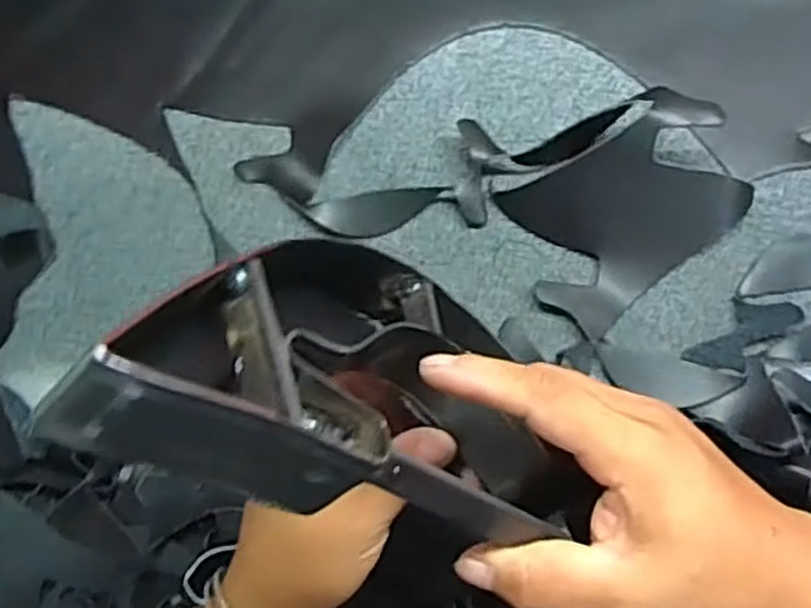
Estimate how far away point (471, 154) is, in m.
0.459
